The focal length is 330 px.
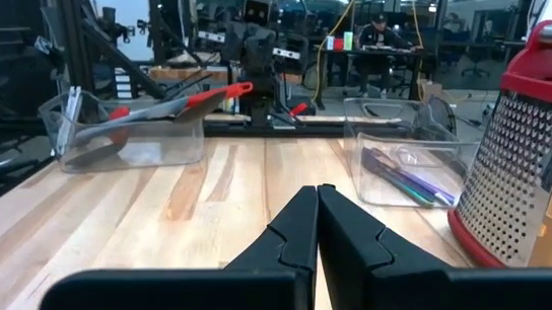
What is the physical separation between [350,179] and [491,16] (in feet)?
15.39

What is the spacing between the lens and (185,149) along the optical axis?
0.59 meters

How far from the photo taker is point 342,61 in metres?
4.21

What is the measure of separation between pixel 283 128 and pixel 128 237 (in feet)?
1.40

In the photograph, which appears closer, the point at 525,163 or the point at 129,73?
the point at 525,163

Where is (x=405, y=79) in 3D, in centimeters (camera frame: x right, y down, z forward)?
(177.7, -104.0, 441.4)

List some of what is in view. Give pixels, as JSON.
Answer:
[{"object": "clear tray", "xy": [122, 134]}]

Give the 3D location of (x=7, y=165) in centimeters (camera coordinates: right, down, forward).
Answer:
(-174.1, 6.8, 221.7)

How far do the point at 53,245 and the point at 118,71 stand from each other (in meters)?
0.44

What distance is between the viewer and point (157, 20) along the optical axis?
77.64 inches

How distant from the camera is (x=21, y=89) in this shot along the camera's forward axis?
2824 millimetres

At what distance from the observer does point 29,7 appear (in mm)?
2961

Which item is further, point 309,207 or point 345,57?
point 345,57

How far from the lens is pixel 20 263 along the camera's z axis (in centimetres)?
35.2

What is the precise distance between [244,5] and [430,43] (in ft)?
14.34

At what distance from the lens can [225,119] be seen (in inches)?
31.43

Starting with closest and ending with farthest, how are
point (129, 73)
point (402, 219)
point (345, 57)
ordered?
point (402, 219) < point (129, 73) < point (345, 57)

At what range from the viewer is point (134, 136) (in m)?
0.58
